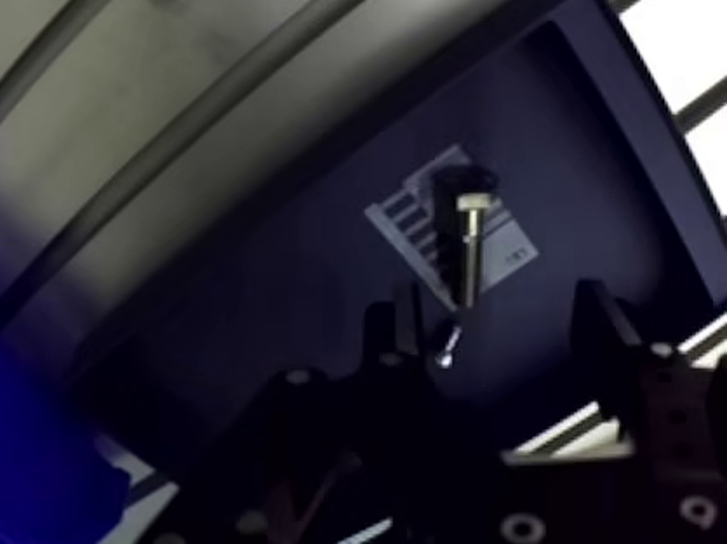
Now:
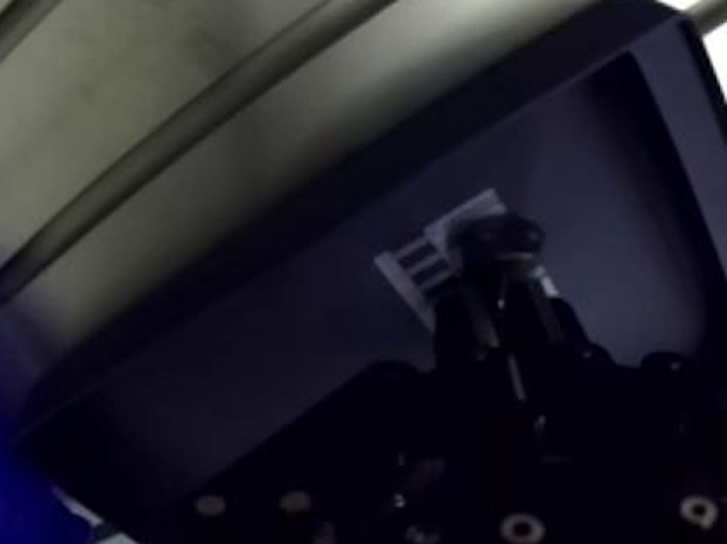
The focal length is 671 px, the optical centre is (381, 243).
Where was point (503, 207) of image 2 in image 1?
[468, 159]
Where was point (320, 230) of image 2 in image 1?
[315, 181]
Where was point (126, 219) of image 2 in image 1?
[157, 192]
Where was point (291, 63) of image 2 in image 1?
[286, 54]
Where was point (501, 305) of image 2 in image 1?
[467, 241]
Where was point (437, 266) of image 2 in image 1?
[417, 214]
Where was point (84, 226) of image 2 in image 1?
[121, 201]
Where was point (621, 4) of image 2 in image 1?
out of view
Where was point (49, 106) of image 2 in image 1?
[90, 101]
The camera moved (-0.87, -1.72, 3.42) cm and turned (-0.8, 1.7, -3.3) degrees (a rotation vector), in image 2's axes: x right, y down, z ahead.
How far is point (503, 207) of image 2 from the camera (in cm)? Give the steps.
Match in image 1: (468, 159)
Lens distortion: small
With the camera's turn undone = (468, 159) rotated by (0.8, -1.7, 3.3) degrees = (453, 154)
Shift in y = 154 − 207 = -53 px
Pixels from centre = 154 − 243 = -89 px
Depth = (focal length × move down − pixels from centre × move ahead) ÷ shift = (671 × (-1.72) − (-89) × 3.42) ÷ (-53) = (-1154.12 − (-304.38)) ÷ (-53) = -849.74 ÷ (-53) = 16.0 cm
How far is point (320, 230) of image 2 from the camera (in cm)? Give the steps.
Match in image 1: (315, 181)
Lens distortion: small
With the camera's turn undone = (315, 181) rotated by (0.8, -1.7, 3.3) degrees = (299, 167)
Shift in y = 167 − 230 = -63 px
Pixels from centre = 167 − 243 = -76 px
Depth = (focal length × move down − pixels from centre × move ahead) ÷ shift = (671 × (-1.72) − (-76) × 3.42) ÷ (-63) = (-1154.12 − (-259.92)) ÷ (-63) = -894.2 ÷ (-63) = 14.2 cm
